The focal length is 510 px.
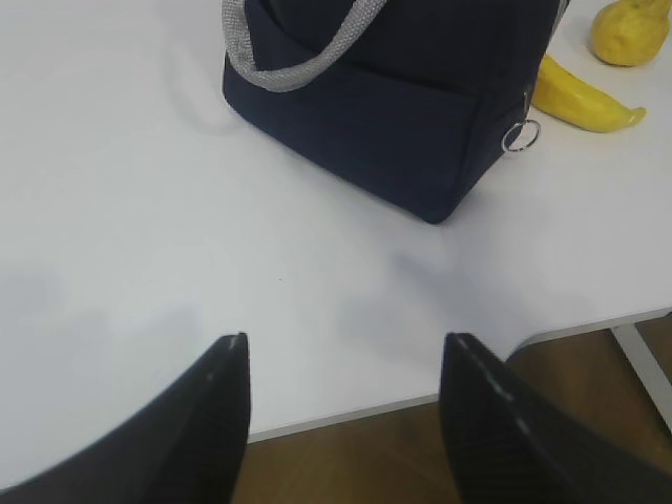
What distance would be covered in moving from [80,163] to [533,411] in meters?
0.37

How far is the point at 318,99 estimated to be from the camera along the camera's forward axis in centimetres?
33.3

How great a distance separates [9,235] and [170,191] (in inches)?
3.94

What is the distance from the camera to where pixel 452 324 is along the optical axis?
31.3cm

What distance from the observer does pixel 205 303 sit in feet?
1.01

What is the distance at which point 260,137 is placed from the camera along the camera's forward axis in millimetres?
406

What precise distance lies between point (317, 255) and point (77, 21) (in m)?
0.34

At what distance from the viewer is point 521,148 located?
1.343ft

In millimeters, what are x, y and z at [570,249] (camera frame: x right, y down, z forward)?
(162, 10, 360)

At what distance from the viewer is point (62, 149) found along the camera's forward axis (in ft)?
1.24

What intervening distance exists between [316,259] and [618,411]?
2.599 feet

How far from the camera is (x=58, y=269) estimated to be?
1.030ft

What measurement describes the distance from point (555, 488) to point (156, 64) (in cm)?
46.5

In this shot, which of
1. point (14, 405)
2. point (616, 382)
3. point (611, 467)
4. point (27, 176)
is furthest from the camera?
point (616, 382)

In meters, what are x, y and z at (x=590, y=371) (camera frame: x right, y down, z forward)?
(0.453, 0.243, 0.928)

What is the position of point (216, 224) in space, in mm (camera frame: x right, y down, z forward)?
(-80, -7, 347)

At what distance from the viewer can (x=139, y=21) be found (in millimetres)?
495

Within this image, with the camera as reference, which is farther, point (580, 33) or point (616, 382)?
point (616, 382)

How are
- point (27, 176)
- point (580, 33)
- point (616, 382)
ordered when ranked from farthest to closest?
point (616, 382)
point (580, 33)
point (27, 176)

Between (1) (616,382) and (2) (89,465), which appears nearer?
(2) (89,465)

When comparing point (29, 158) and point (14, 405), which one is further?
point (29, 158)

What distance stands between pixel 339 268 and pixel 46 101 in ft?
0.90

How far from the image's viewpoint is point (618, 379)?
920 mm
